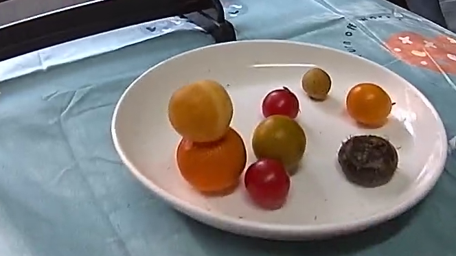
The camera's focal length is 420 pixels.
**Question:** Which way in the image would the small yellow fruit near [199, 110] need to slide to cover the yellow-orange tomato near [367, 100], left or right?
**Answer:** right

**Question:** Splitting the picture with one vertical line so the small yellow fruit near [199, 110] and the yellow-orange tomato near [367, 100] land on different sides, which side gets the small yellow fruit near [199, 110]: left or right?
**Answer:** left

